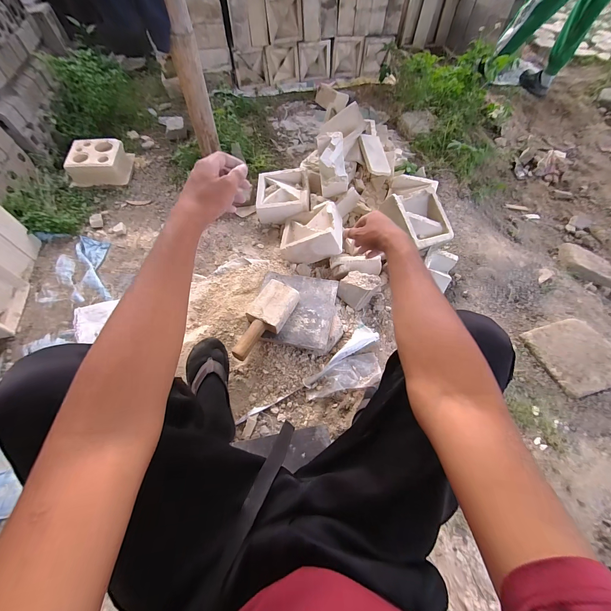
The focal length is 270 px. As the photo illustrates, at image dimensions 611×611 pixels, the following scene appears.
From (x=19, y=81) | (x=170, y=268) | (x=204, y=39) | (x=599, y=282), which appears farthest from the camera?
(x=204, y=39)

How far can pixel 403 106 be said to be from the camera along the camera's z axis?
147.2 cm

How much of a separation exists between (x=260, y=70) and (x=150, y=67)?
2.638ft

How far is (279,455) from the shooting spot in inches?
16.58

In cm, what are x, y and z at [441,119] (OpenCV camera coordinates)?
(70.0, -95.5, 136.7)

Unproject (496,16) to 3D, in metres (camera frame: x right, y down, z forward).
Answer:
(1.305, -1.975, 1.817)

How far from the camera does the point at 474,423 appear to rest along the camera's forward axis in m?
0.23

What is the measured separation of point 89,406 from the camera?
201 mm

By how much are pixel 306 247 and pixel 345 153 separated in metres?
0.54

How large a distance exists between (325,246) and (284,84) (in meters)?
1.56

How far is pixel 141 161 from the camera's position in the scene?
4.440 feet

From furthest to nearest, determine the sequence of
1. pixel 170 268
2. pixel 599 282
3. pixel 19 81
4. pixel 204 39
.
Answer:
pixel 204 39 → pixel 19 81 → pixel 599 282 → pixel 170 268

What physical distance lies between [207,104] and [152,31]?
0.797ft

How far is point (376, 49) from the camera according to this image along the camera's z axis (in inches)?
64.76

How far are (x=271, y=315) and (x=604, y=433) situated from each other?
900mm

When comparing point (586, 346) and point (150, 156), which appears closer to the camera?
point (586, 346)

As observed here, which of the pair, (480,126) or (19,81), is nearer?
(19,81)

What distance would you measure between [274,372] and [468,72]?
6.124 feet

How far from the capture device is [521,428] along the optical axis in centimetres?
70.1

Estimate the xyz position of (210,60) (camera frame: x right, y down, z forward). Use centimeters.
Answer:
(-59.3, -153.1, 166.2)

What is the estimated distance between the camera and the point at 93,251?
3.339ft

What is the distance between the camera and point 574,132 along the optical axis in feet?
5.65

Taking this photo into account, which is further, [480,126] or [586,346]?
[480,126]
